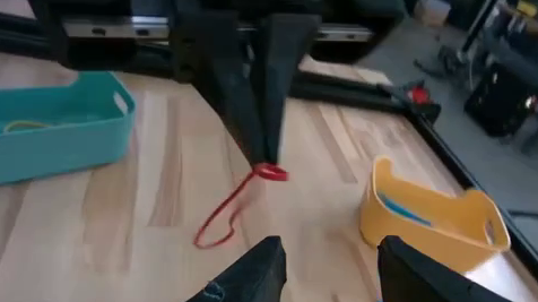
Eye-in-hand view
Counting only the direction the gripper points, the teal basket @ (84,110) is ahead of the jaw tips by 0.31 m.
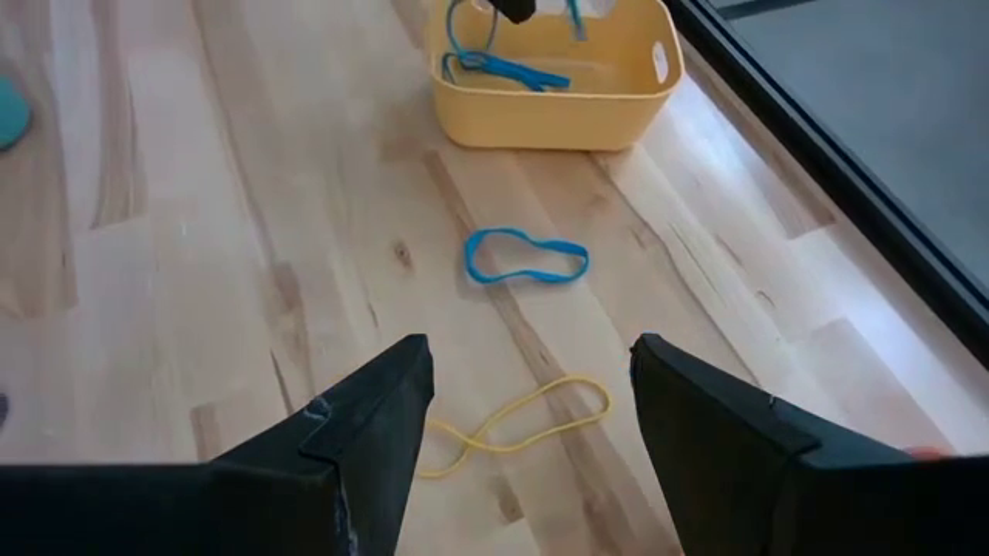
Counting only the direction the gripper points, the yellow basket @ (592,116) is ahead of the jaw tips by 0.22 m.
